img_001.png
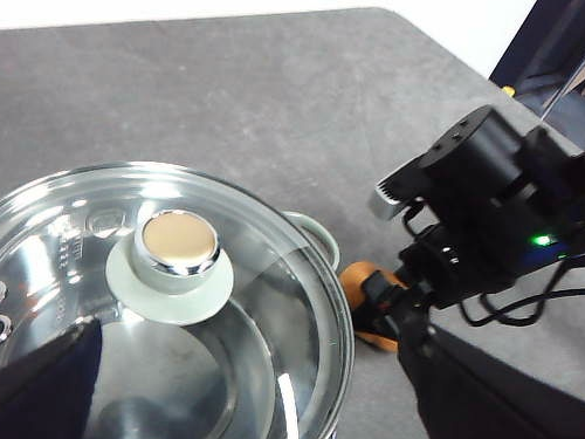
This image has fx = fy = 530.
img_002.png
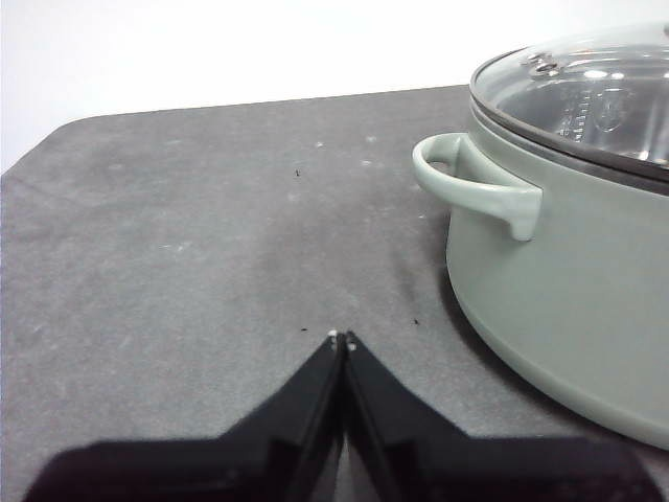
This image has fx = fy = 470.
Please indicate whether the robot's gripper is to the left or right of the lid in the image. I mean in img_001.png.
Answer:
Right.
